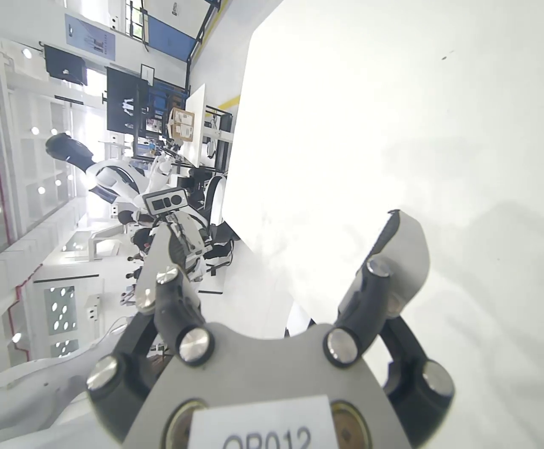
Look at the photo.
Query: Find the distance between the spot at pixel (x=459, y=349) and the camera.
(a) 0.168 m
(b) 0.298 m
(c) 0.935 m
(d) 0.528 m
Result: (a) 0.168 m
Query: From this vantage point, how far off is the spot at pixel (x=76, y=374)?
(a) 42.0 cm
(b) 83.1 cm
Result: (a) 42.0 cm
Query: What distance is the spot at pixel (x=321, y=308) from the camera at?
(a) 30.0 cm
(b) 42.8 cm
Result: (a) 30.0 cm
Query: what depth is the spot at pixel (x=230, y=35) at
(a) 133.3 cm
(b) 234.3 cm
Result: (b) 234.3 cm
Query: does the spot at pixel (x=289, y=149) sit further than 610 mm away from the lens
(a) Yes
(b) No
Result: (b) No
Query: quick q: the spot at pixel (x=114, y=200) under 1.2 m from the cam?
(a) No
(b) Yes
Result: (a) No
